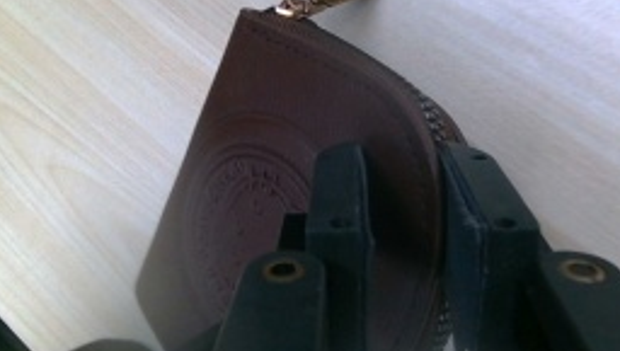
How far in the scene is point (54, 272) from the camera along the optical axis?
21.6cm

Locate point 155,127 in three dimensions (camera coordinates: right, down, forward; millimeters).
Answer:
(-53, -17, 189)

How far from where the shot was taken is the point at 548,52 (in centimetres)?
13.6

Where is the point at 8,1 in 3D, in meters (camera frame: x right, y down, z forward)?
(-0.116, -0.068, 0.209)

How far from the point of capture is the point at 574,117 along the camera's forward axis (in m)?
0.135

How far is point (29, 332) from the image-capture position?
22.4cm

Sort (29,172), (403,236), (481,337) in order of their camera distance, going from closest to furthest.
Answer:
1. (481,337)
2. (403,236)
3. (29,172)

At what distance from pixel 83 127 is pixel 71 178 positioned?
0.021 metres

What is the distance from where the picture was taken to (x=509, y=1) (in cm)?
13.8

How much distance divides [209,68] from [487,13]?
0.091 metres

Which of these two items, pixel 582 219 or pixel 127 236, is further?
pixel 127 236

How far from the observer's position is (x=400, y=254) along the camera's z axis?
97 mm

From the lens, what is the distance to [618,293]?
0.207 feet

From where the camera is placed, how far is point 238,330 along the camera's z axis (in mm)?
63

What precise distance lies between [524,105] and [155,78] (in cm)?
12.2

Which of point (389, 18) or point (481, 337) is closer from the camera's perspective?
point (481, 337)

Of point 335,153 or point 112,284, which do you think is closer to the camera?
point 335,153

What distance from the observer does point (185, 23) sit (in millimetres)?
179

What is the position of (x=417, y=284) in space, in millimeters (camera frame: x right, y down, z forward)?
(20, 20, 96)

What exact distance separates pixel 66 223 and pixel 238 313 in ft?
0.548

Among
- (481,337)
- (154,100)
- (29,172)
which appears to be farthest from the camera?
(29,172)

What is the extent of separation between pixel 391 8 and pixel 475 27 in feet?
0.083

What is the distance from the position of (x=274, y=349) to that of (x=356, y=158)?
0.046 metres
